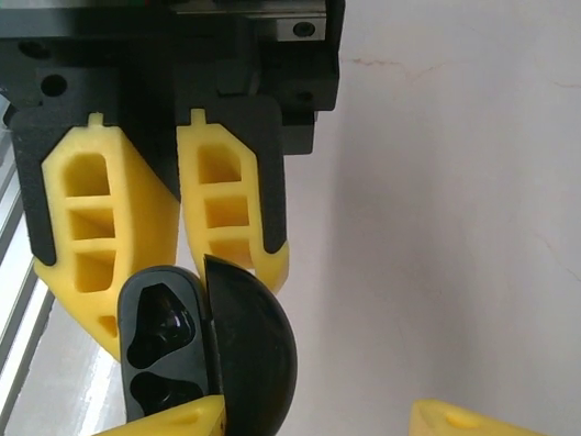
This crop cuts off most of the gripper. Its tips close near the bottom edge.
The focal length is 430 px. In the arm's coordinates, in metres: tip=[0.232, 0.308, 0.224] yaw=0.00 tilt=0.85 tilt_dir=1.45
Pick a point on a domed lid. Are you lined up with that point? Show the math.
Domed lid: at (257, 351)
Going straight down, the gripper lands at: (280, 428)
Error right in the picture ≈ -0.015 m
Error up in the picture ≈ 0.012 m
Picture right, in the arm's axes = (cos(yaw), sin(yaw)) = (cos(0.00), sin(0.00)) = (1.000, 0.000)
Picture up, in the arm's axes = (-sin(yaw), cos(yaw)) = (0.000, 1.000)
Move = error right * picture right + error up * picture up = -0.015 * (1.000, 0.000) + 0.012 * (0.000, 1.000) = (-0.015, 0.012) m
Target = tip + move = (0.232, 0.308) + (-0.015, 0.012) = (0.217, 0.320) m
Distance to move = sqrt((-0.015)^2 + 0.012^2) = 0.019 m
Lined up (within 0.02 m)? 0.019 < 0.02, so yes
